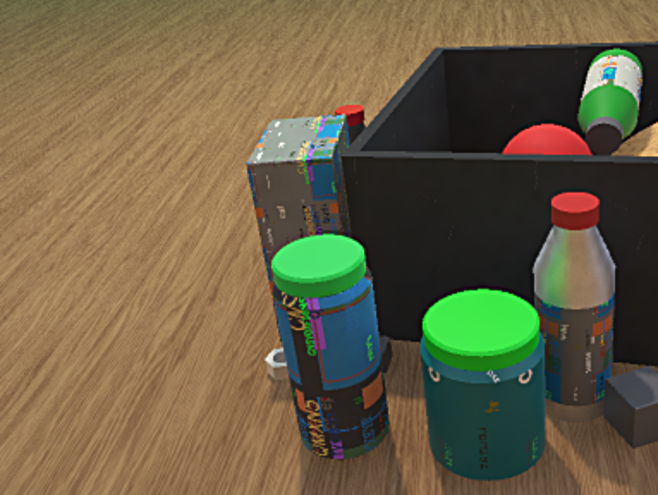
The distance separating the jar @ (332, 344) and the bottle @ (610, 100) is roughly 34.5 centimetres.
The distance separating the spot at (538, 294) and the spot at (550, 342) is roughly 3.5 centimetres.
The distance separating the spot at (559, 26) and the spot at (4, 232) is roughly 106.2 centimetres.
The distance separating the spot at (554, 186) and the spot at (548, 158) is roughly 2.1 centimetres.
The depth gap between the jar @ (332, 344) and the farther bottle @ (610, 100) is 16.3 centimetres.
